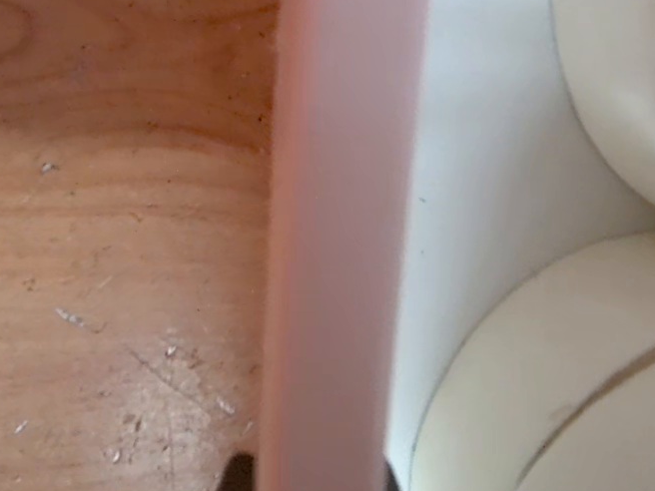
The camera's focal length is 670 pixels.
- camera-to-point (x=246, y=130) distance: 13.8cm
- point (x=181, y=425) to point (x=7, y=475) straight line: 3.8cm
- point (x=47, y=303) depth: 14.3cm
